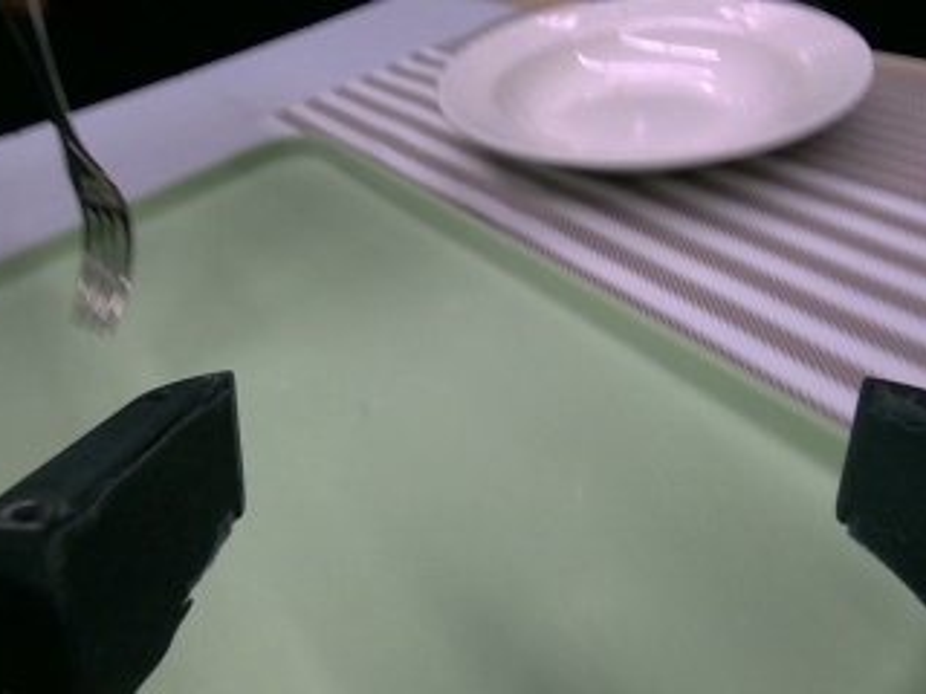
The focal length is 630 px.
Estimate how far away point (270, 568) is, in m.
0.181
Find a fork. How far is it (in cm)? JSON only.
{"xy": [105, 279], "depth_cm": 30.5}
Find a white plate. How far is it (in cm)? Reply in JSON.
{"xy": [638, 85], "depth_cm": 36.6}
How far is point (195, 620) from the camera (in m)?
0.173
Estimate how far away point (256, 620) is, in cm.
17.1
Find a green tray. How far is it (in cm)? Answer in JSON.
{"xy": [539, 524], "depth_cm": 17.9}
